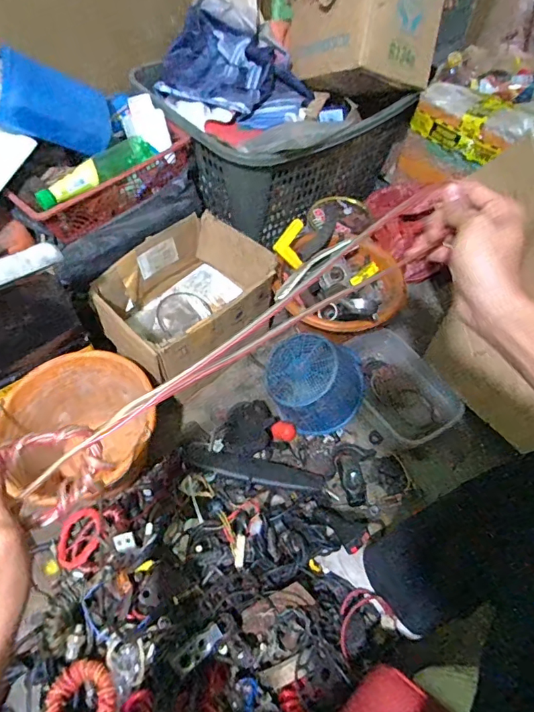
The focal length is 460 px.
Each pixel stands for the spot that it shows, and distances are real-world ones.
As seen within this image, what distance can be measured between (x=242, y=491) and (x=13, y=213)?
62.3 centimetres

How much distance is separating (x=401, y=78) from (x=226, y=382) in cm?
70.3

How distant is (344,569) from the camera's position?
27.65 inches

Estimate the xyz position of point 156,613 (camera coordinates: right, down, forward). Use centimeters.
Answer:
(-15.5, 36.2, 64.3)

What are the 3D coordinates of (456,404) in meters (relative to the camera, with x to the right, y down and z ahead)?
(0.364, 0.093, 0.878)

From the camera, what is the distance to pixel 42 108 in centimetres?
73.3

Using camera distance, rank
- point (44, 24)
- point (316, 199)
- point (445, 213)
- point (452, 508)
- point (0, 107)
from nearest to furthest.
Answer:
point (445, 213) < point (452, 508) < point (0, 107) < point (44, 24) < point (316, 199)

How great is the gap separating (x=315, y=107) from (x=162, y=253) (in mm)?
471

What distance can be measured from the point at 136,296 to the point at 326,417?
0.43m

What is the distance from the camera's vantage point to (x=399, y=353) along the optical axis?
95.0 cm

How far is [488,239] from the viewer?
0.36 m

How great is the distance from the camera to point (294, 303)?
33.76 inches

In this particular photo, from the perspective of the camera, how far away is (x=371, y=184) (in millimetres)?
1140

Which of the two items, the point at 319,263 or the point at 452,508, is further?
the point at 319,263

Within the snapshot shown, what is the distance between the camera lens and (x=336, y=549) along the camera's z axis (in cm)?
68.5

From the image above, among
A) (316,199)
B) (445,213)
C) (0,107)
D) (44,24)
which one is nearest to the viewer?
(445,213)

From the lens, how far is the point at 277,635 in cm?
65.6

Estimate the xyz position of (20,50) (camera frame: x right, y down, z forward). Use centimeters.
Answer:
(-43.8, -54.1, 81.2)

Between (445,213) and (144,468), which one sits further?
(144,468)

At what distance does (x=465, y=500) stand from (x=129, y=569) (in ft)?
1.55

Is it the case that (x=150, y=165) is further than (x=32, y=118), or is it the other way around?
(x=150, y=165)

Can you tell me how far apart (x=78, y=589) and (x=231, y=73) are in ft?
3.34

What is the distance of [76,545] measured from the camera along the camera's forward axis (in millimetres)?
746
